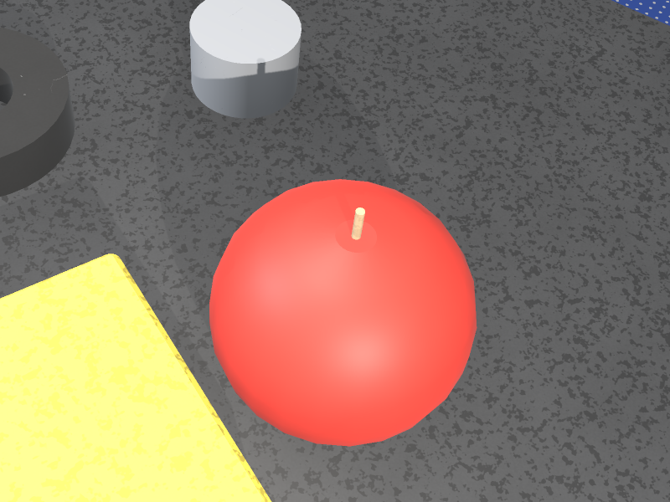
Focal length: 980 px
Now find how far the point at 327,107 is from the cylinder seen at 244,56. In cm, please. Roughly is fine. Just the number. 4
From the camera, how far is the cylinder seen at 244,56? In cm, please. Roughly is fine. Just the number. 36
Please determine how far apart the point at 410,194 and the point at 533,309 are. In cm, please. Roughly is fine. Just the number. 6
Give me the range from the camera to the point at 445,497. In cm, please. Roughly is fine. Just the number. 29
